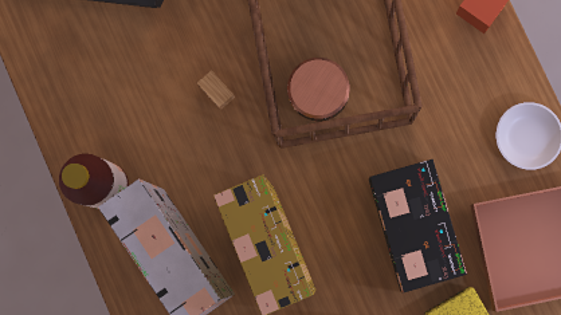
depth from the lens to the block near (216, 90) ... 1.5 metres
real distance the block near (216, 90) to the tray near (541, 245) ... 0.5 metres
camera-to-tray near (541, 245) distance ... 1.5 metres
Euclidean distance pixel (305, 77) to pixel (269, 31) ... 0.1 metres
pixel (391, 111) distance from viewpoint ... 1.4 metres
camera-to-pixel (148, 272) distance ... 1.3 metres
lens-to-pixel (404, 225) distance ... 1.4 metres
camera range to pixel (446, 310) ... 1.4 metres
